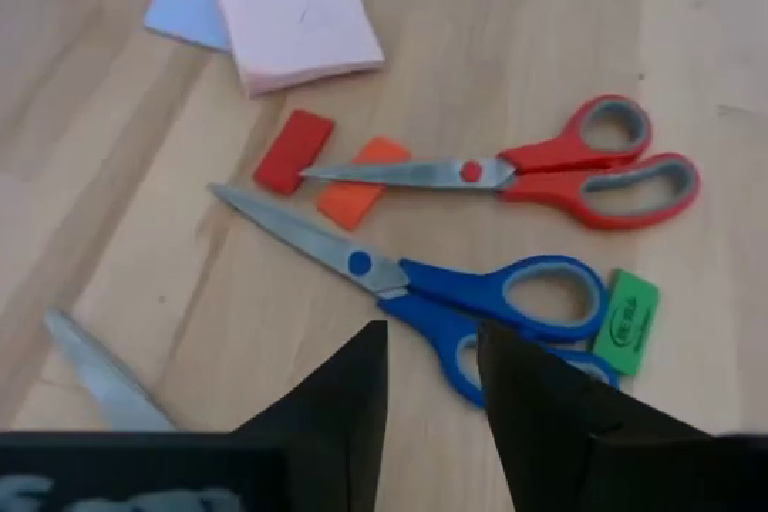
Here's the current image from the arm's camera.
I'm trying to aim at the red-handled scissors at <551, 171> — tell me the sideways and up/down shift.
6.9 cm right, 1.6 cm up
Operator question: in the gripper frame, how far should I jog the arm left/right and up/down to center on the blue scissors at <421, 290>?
0.3 cm right, 2.6 cm down
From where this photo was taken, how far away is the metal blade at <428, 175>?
about 21.7 cm
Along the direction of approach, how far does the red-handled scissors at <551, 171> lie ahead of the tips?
about 13.1 cm
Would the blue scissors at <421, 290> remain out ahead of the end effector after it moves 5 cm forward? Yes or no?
yes
